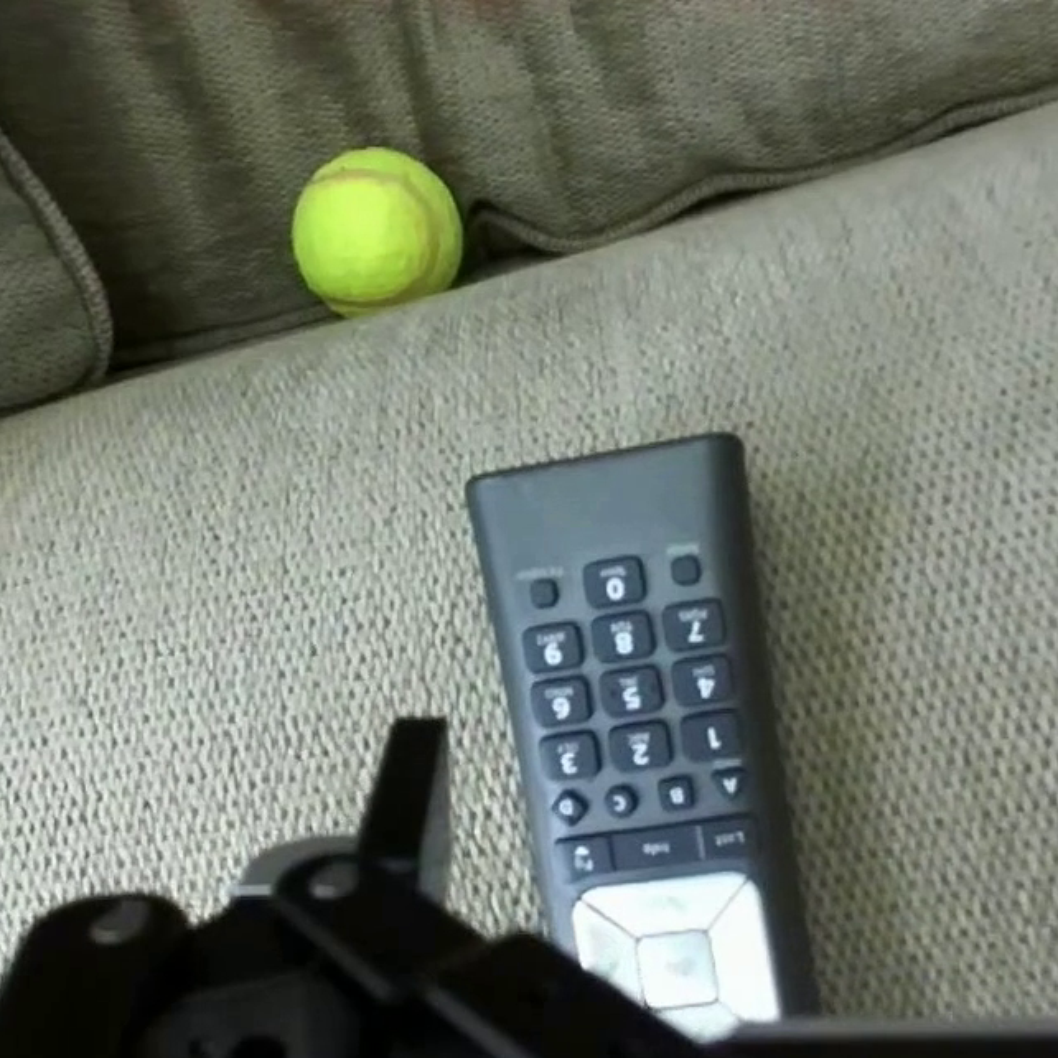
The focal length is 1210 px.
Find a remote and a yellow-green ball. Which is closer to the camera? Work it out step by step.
Remote: pixel (613, 529), depth ~ 21.4 cm
Yellow-green ball: pixel (379, 224), depth ~ 43.2 cm
Depths: 21.4 < 43.2
Closer to the camera: remote
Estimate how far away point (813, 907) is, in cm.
23.0
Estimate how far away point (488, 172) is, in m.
0.46
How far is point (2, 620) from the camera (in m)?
0.28
